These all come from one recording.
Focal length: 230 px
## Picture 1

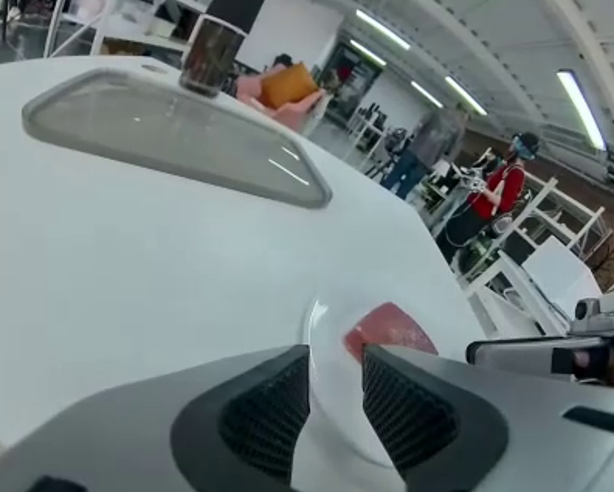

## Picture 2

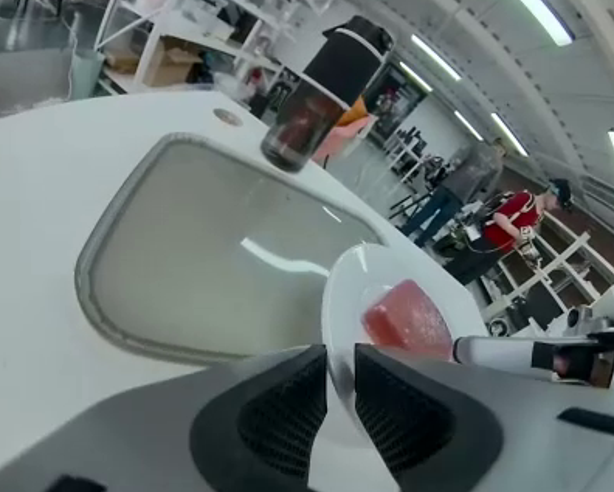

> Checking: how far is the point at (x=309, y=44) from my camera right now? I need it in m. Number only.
4.65
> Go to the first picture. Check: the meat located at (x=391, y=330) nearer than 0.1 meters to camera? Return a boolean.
false
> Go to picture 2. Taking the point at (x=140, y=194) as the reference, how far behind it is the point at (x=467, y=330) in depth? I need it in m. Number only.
0.21
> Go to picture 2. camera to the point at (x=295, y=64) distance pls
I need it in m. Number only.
5.04
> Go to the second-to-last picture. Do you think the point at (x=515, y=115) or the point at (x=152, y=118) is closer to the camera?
point at (x=152, y=118)
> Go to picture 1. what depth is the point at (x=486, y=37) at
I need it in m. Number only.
1.99
